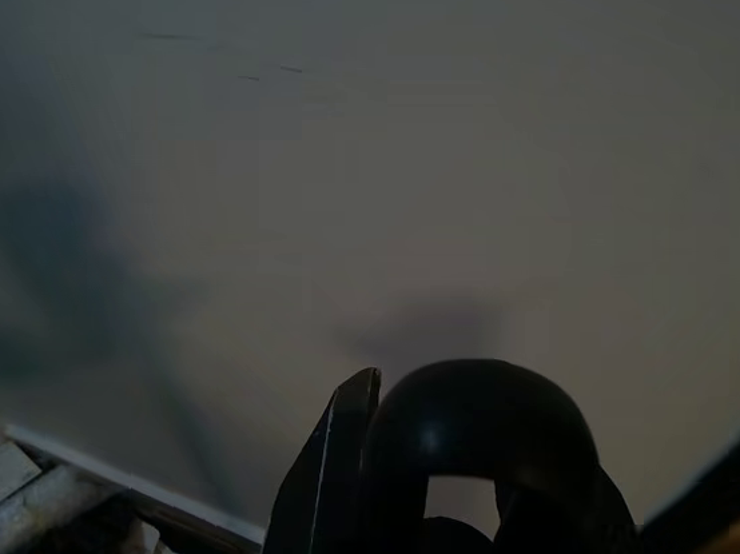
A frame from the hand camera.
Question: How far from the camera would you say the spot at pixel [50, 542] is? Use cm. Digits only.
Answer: 70.5

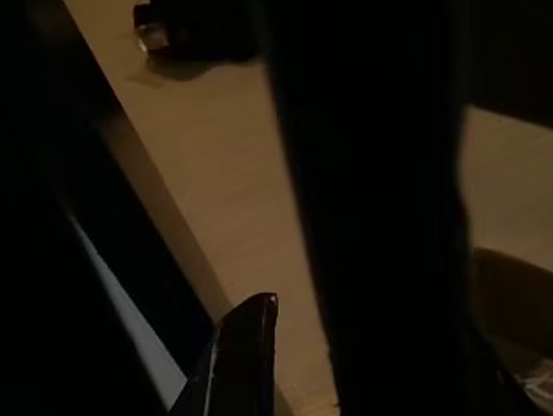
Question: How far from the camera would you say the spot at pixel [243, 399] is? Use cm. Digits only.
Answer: 8.7

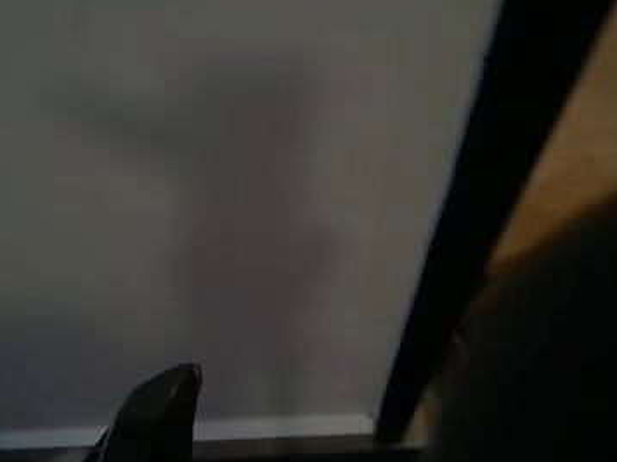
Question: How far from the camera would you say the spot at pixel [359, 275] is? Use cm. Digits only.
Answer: 43.4

